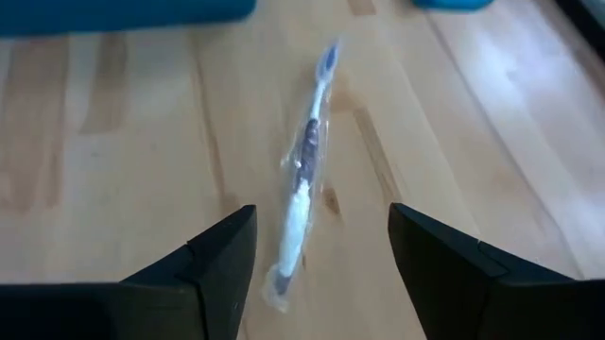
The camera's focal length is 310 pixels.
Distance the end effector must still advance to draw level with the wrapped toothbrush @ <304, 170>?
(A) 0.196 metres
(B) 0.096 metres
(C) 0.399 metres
B
